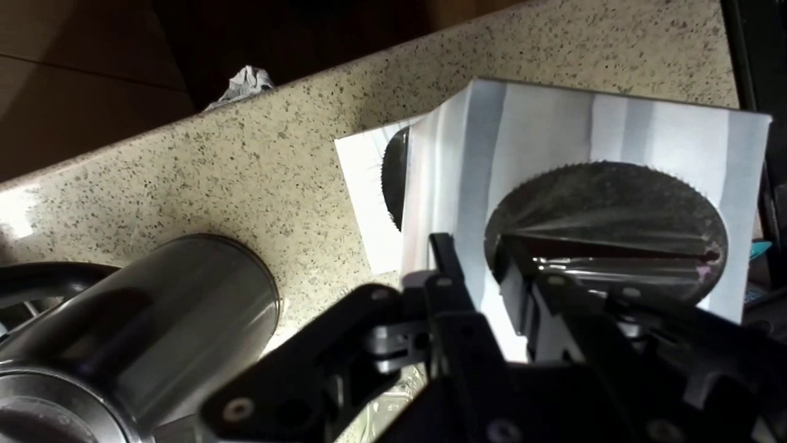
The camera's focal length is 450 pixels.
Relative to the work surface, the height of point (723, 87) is 0.0in.
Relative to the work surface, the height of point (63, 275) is 2.8in.
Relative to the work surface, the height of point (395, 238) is 5.1in.
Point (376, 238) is 5.1in above the work surface.
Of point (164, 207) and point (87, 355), point (164, 207) is lower.
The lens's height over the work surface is 18.2in.
